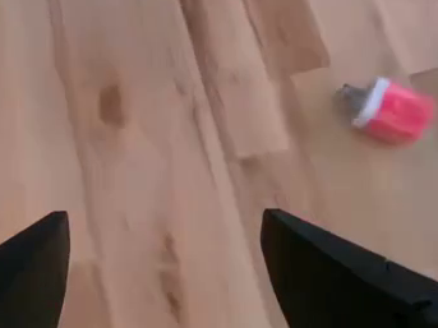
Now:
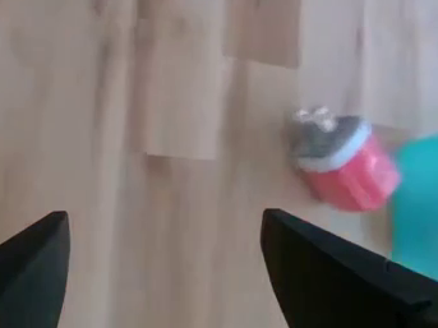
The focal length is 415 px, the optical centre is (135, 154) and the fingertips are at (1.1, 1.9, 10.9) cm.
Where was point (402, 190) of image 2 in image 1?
out of view
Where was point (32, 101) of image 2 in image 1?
[164, 156]
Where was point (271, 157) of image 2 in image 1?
[331, 128]
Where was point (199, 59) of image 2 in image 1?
[253, 91]
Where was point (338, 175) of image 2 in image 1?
[377, 123]
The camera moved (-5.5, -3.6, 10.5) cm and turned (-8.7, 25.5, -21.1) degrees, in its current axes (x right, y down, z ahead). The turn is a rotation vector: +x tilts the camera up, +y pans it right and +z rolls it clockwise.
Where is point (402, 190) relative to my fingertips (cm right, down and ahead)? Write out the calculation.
Match in image 1: out of view, so can't triangulate
Estimated depth ≈ 21.3 cm
Right of the camera ≈ 13.9 cm
Down from the camera ≈ 1.9 cm
Offset = (right, down, depth) − fingertips = (13.9, 1.9, 21.3) − (1.1, 1.9, 10.9) = (12.8, 0.0, 10.4) cm
Would the fingertips close on that exact spot? no
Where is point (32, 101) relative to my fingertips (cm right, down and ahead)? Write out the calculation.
Match in image 1: (164, 156)
Lens distortion: small
Without the rotation = (164, 156) rotated by (8.7, -25.5, 21.1) degrees = (-16, 66)
Shift in x = -16 − 32 = -48 px
Pixels from centre = -16 − 135 = -151 px
Depth = (focal length × move right − pixels from centre × move ahead) ÷ shift = (415 × (-5.5) − (-151) × 10.5) ÷ (-48) = (-2282.5 − (-1585.5)) ÷ (-48) = -697 ÷ (-48) = 14.5 cm
Right of the camera = (x − centre x) × depth ÷ focal length = (32 − 135) × 14.5 ÷ 415 = -3.6 cm
Down from the camera = (y − centre y) × depth ÷ focal length = (101 − 154) × 14.5 ÷ 415 = -1.9 cm
Offset = (right, down, depth) − fingertips = (-3.6, -1.9, 14.5) − (1.1, 1.9, 10.9) = (-4.7, -3.8, 3.6) cm
Would the fingertips close on that exact spot? no
